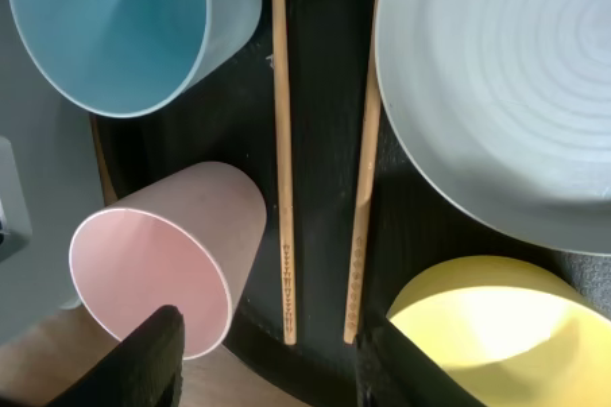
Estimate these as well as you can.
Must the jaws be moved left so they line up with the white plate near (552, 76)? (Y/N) N.
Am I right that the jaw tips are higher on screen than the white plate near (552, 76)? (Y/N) N.
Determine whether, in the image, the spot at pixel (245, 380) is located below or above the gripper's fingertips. Below.
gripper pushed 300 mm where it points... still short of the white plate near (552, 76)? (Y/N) N.
